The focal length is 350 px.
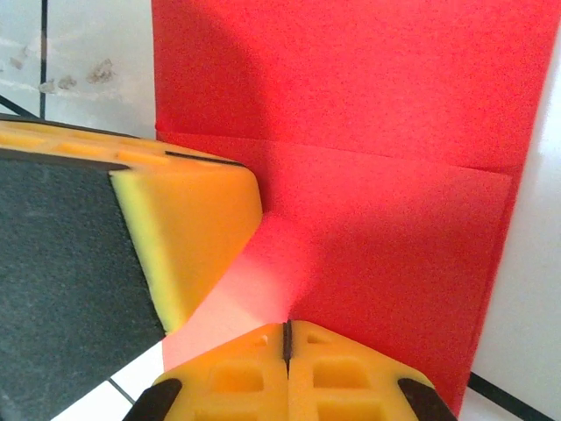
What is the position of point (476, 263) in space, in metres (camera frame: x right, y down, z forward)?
(0.041, 0.010, 0.072)

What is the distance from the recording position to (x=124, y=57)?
0.111 meters

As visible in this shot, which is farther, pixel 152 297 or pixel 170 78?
pixel 170 78

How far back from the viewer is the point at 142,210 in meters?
0.060

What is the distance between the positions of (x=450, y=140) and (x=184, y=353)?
4.38 inches

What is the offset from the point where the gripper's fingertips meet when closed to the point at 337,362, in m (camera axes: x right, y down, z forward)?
(0.009, -0.004, -0.023)

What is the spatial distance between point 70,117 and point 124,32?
44mm

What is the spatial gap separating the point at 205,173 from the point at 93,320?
35 millimetres

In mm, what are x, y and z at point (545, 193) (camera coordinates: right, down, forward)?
(50, -4, 65)

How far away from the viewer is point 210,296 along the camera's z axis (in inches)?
4.45

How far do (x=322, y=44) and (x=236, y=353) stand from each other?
71 millimetres

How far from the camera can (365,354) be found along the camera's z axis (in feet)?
0.233

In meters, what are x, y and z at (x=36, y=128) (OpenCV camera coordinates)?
(-0.060, -0.021, 0.084)

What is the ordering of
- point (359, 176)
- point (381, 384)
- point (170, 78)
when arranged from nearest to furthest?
point (381, 384)
point (359, 176)
point (170, 78)

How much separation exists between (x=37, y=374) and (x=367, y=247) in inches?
2.79

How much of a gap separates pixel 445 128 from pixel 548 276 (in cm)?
3.5

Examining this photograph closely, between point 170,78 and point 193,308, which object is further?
point 170,78

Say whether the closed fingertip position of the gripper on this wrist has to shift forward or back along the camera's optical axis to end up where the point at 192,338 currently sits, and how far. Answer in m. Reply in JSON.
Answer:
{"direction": "forward", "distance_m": 0.029}

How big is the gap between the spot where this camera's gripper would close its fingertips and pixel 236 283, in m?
0.024

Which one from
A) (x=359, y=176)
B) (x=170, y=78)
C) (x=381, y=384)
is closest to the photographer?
(x=381, y=384)

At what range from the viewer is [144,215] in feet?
0.198

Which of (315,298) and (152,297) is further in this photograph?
(315,298)

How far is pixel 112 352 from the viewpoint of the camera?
6.6cm

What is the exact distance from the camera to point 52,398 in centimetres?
6.3

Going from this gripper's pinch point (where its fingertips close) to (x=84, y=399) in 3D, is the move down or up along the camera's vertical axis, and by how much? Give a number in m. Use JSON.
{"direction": "down", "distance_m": 0.060}

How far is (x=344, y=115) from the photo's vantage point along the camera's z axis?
80mm

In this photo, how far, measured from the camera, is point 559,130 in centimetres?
6.2
